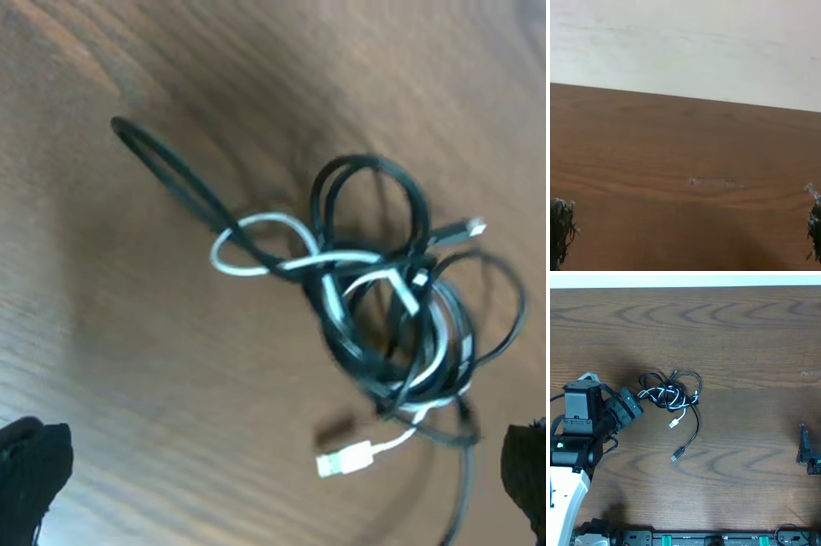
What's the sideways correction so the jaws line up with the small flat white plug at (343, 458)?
Right 1.1 in
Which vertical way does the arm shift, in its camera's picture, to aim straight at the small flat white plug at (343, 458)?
Down
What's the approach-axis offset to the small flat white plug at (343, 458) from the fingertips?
4.6 in
